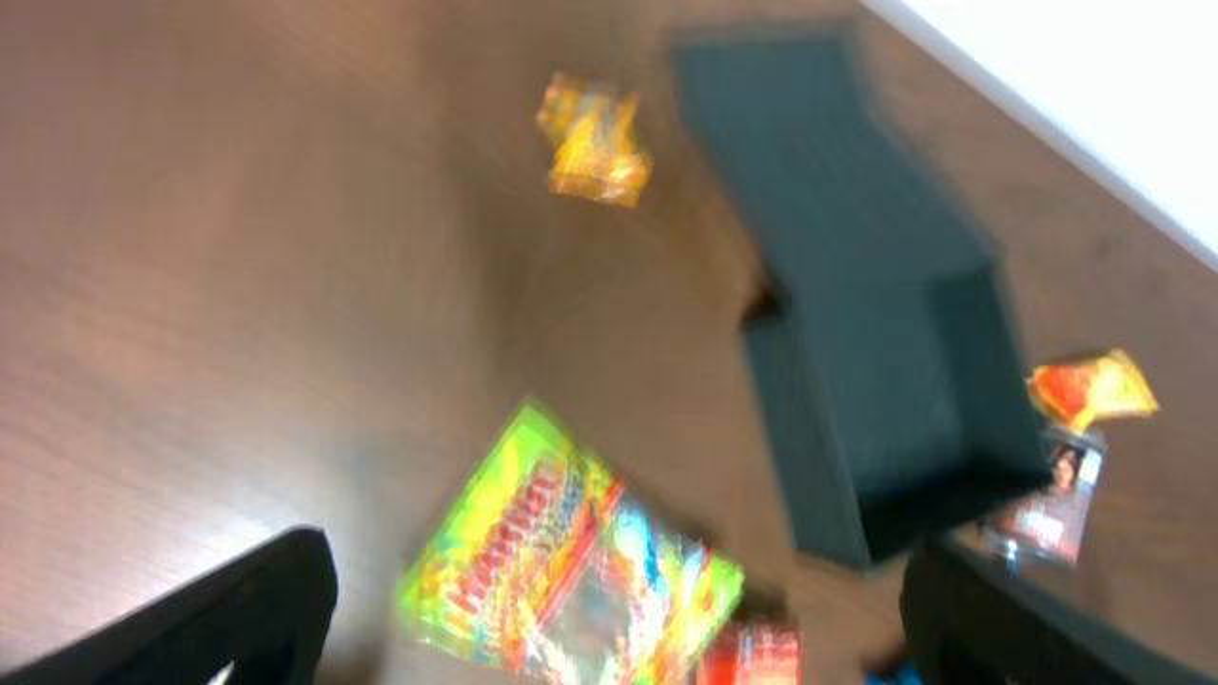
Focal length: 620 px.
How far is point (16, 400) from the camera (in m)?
0.33
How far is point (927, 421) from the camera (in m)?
0.52
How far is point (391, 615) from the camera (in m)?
0.38
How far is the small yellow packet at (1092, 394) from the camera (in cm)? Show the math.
True size: about 5.7 cm
Endpoints: (1083, 360), (1099, 419)
Size in the image = sqrt((1099 - 1083)^2 + (419 - 360)^2) = 61 px
Distance = focal length * true size / size in the image = 620 * 5.7 / 61 = 57.9 cm
